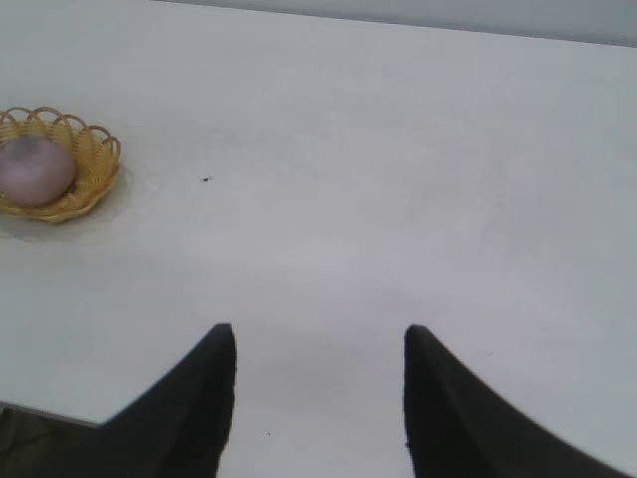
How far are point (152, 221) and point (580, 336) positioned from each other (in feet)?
1.10

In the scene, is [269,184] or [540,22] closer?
[269,184]

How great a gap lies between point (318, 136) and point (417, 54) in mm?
184

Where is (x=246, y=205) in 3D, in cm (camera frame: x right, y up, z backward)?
(-6.4, 1.9, -43.5)

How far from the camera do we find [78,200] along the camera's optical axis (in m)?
0.42

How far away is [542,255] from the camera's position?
398mm

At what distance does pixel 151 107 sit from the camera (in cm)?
52.4

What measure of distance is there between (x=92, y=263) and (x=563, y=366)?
348mm

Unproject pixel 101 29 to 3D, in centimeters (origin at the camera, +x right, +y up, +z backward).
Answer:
(-26.9, 24.2, -62.8)

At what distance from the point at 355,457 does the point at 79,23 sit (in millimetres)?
605

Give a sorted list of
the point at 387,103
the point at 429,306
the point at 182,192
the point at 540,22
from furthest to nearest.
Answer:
the point at 540,22, the point at 387,103, the point at 182,192, the point at 429,306

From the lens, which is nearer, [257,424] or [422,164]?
[257,424]

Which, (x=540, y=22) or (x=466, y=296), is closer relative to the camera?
(x=466, y=296)

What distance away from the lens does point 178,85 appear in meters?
0.55

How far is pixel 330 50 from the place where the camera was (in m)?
0.59

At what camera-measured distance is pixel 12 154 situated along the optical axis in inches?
16.56

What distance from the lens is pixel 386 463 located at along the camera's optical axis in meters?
0.30

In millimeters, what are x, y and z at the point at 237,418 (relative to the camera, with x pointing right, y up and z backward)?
(-52, -119, -320)

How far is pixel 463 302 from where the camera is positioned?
0.37m

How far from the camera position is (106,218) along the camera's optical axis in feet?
1.41

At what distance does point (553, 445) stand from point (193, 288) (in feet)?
1.10

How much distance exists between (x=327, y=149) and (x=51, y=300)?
0.26 metres

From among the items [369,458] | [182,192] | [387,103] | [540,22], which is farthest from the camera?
[540,22]
